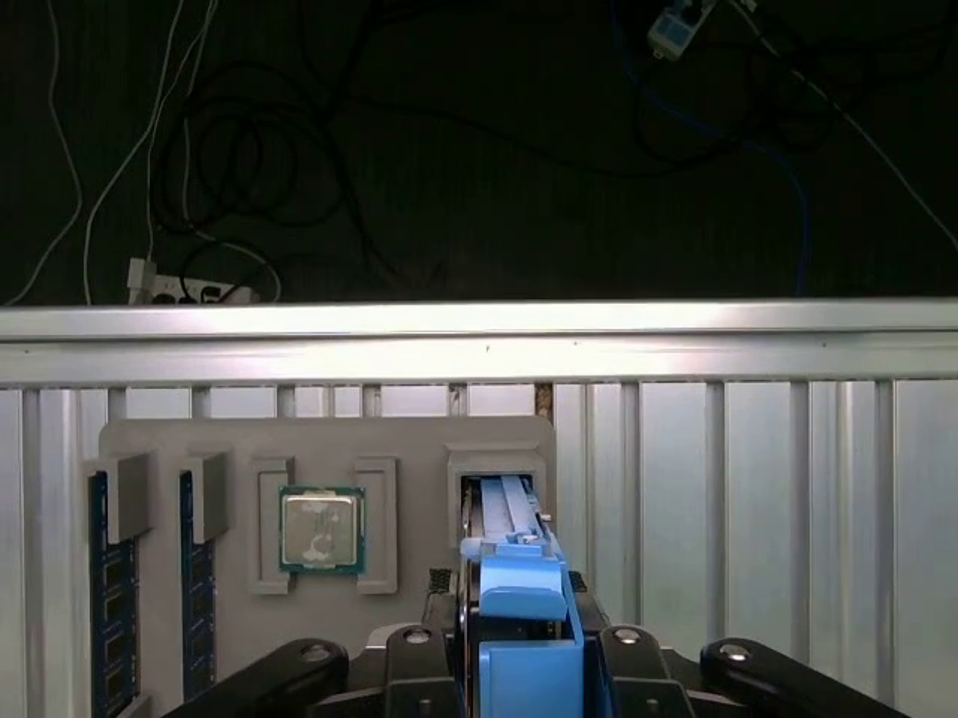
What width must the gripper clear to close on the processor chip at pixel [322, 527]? about 0.037 m
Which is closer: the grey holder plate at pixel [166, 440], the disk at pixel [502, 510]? the disk
